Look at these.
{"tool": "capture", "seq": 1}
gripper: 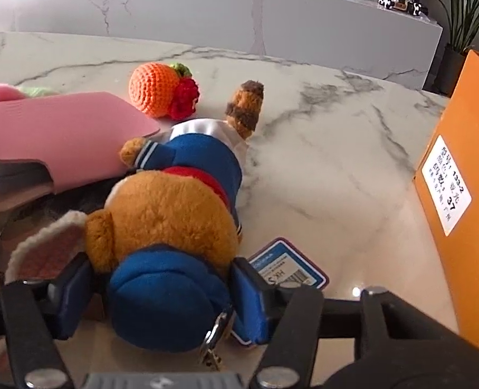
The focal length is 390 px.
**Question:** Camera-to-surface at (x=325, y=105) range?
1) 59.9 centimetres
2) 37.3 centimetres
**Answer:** 2)

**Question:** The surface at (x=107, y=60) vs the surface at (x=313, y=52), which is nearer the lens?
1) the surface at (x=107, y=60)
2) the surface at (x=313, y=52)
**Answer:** 1)

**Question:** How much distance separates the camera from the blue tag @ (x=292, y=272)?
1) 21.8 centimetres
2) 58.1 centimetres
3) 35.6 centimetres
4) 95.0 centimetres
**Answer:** 1)

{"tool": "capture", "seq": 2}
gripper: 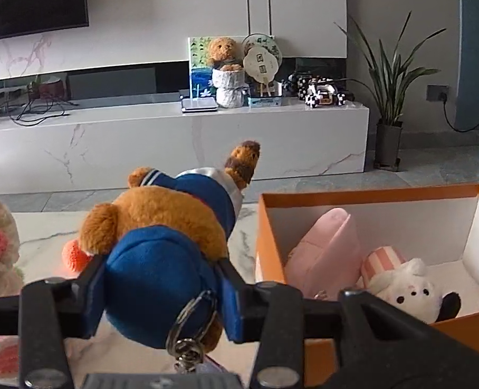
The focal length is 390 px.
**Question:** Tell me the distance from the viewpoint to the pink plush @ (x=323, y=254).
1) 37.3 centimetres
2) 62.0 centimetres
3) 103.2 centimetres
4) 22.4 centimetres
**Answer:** 1)

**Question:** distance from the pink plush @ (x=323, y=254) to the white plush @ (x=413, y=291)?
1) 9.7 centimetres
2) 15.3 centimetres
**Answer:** 1)

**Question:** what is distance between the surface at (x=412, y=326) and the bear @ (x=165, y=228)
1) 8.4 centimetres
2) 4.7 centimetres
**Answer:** 1)

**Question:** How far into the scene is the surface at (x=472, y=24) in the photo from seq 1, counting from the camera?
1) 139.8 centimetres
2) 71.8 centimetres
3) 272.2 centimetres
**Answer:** 1)

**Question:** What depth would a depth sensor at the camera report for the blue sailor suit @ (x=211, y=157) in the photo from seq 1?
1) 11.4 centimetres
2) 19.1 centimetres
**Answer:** 2)

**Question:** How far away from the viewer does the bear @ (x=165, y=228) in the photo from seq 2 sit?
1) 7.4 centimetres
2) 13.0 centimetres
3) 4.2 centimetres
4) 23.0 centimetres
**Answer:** 2)

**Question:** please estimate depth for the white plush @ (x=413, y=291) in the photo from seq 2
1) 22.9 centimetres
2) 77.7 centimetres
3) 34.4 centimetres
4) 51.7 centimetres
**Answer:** 3)

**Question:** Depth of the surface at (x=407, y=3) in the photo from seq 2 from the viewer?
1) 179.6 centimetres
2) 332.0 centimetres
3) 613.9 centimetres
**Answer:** 1)

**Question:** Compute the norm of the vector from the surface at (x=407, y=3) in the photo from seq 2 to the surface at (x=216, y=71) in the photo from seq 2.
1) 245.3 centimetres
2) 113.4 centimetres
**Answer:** 2)

